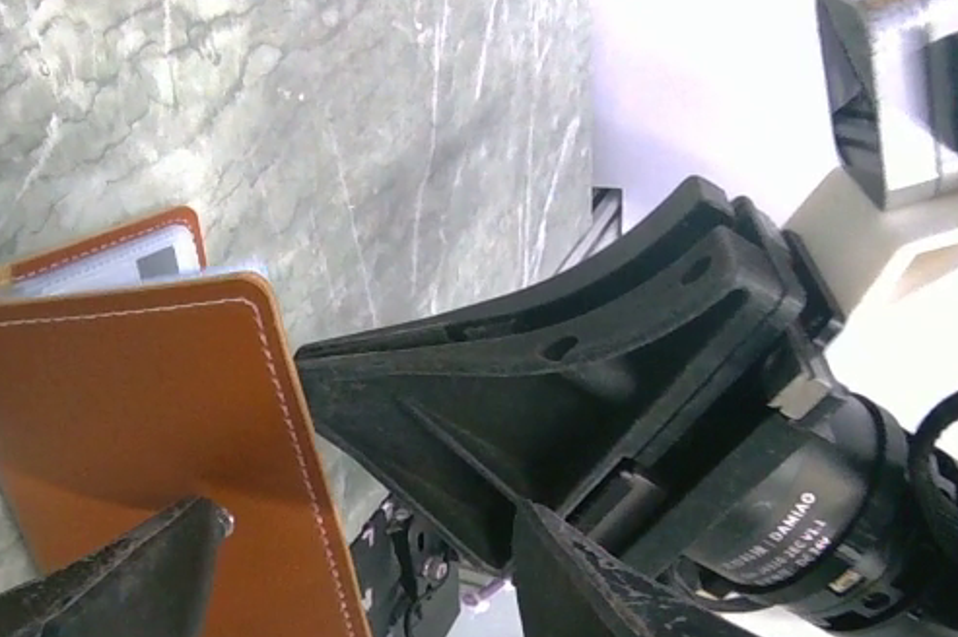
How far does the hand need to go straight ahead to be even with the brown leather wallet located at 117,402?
Still 1.6cm.
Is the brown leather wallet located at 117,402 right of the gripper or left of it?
Looks like left.
